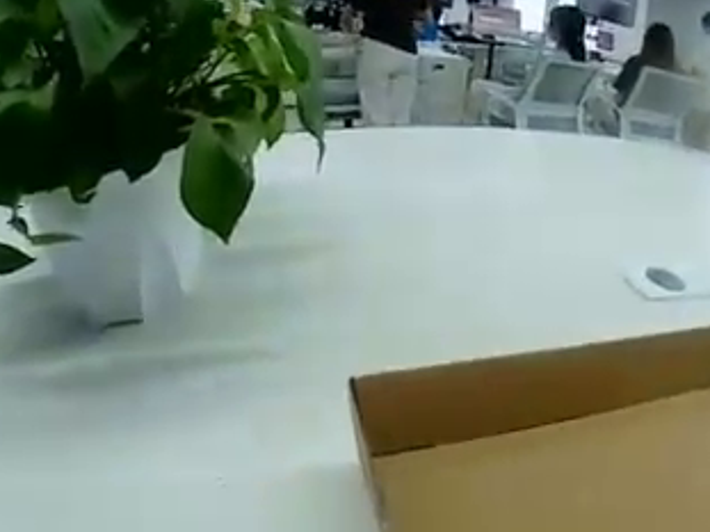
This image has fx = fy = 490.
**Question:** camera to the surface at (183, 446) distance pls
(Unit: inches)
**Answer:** 10 in

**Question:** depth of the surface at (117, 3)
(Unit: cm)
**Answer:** 21 cm

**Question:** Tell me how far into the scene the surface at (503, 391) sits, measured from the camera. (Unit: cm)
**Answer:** 23 cm

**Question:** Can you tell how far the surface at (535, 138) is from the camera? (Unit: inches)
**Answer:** 33 in

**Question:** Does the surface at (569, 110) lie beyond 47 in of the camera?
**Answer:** Yes

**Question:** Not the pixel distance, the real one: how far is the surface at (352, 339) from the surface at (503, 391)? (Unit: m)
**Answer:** 0.13 m

